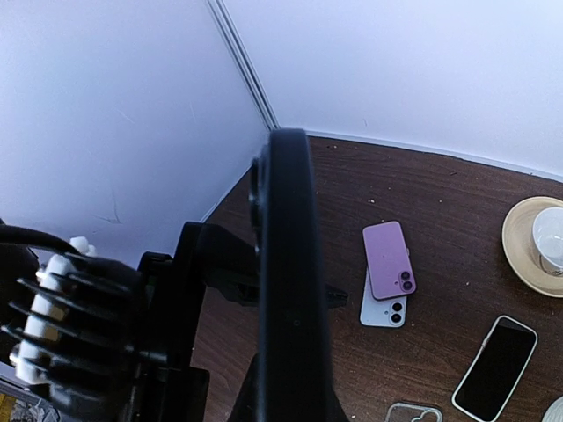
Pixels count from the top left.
The spot at pixel (x=102, y=163) vs the spot at pixel (x=171, y=221): is the first one farther from the camera? Yes or no? no
Let me know the depth of the spot at pixel (x=363, y=163). Use m. 0.662 meters
Length of the straight line joining the spot at pixel (x=162, y=54) and the spot at pixel (x=298, y=12)? Use m. 0.320 meters
In this photo, does the spot at pixel (x=419, y=396) lie less than 0.51 meters from the point the shot was taken from? Yes or no? yes
